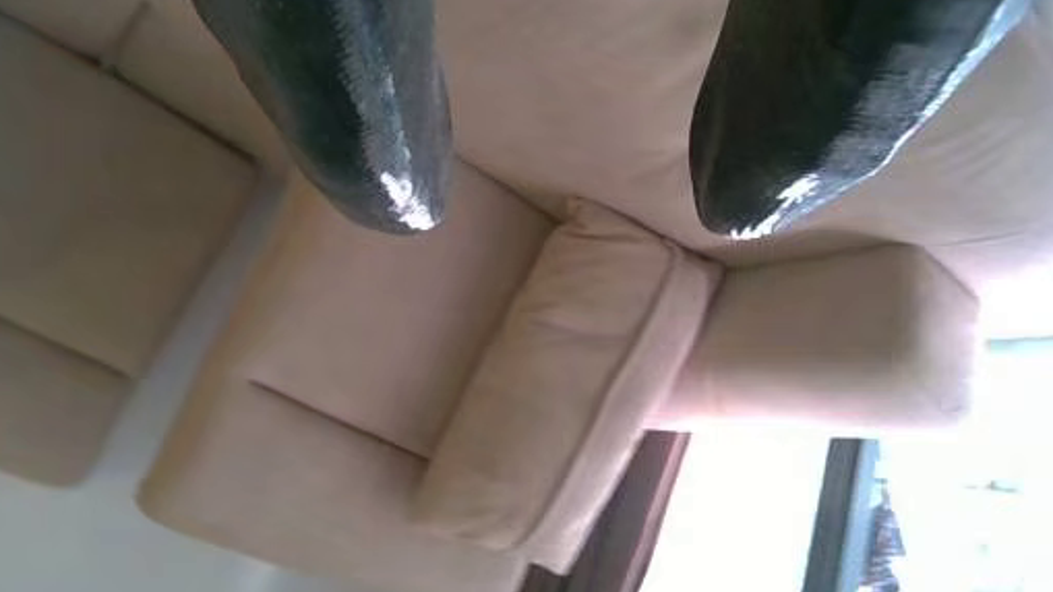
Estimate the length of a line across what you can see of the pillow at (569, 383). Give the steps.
Actual size ≈ 48.0 cm
Opposite edges: (483, 545), (650, 232)
Size in the image = √((650 − 483)² + (545 − 232)²) = 355 px
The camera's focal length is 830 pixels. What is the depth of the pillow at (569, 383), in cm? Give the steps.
Depth = focal length × actual size / size in the image = 830 × 48.0 / 355 = 112.2 cm
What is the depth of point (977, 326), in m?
1.05
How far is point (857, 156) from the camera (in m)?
0.07
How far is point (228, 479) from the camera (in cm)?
102.4
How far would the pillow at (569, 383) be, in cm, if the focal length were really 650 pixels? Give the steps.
Depth = focal length × actual size / size in the image = 650 × 48.0 / 355 = 87.9 cm
